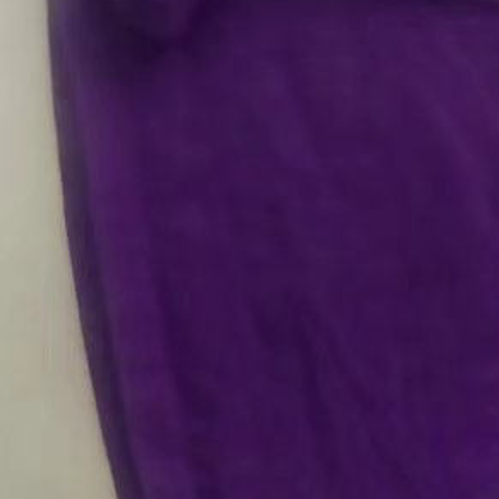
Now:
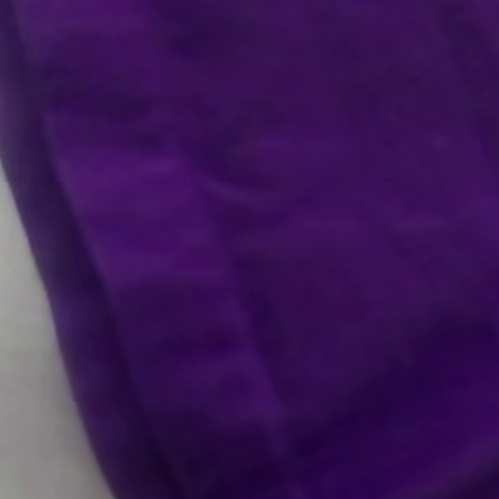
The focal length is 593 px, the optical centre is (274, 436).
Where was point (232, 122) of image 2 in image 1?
[184, 424]
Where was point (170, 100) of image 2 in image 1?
[159, 409]
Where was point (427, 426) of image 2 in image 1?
out of view
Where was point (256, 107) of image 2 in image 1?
[196, 419]
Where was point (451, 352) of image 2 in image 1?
out of view
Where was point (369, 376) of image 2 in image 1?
out of view
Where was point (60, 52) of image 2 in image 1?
[114, 375]
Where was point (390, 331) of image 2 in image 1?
out of view
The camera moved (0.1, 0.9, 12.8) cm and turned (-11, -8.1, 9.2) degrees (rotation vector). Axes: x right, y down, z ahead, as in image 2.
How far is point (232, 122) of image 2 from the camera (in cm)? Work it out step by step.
Same point in image 1: (184, 424)
Lens distortion: too large to triangulate
Estimated depth ≈ 8.8 cm
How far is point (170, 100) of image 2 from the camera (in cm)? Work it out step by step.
Same point in image 1: (159, 409)
Lens distortion: too large to triangulate
Estimated depth ≈ 8.5 cm
